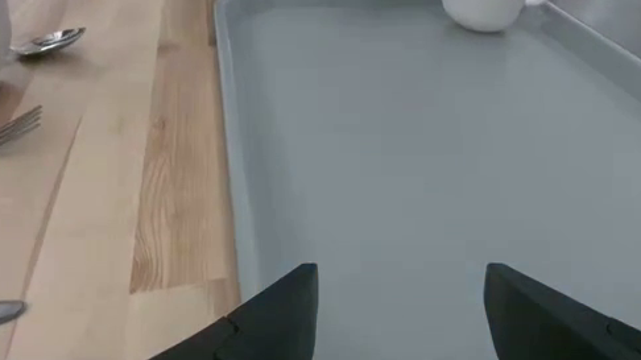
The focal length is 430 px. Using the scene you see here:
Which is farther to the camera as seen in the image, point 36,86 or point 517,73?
point 517,73

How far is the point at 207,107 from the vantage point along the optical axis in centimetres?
32.8

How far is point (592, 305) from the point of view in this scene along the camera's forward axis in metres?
0.19

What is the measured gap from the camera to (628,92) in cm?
35.2

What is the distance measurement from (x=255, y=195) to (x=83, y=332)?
10.1 cm

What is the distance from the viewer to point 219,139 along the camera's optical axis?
29.8 centimetres

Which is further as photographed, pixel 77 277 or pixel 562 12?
pixel 562 12

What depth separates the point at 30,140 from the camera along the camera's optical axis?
294mm

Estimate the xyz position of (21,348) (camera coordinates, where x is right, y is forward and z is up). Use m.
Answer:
(-0.123, 0.184, -0.070)

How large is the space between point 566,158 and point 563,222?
0.07 meters

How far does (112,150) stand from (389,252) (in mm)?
189

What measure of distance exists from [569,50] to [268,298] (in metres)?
0.45

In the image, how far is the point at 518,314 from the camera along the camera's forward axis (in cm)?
8.3

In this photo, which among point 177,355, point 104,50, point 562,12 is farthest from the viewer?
point 562,12

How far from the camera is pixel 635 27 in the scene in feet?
9.74

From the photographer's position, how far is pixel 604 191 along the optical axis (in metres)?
0.26

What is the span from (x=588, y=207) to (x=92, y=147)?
0.31 meters

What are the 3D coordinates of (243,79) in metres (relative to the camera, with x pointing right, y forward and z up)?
(-0.060, 0.353, 0.079)

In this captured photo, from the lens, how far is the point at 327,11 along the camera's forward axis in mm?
474

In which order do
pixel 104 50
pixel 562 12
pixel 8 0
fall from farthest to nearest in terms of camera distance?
1. pixel 8 0
2. pixel 562 12
3. pixel 104 50

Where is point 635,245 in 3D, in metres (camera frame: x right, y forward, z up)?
(0.177, 0.222, -0.037)

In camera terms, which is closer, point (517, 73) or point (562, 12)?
point (517, 73)

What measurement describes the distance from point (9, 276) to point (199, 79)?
199mm
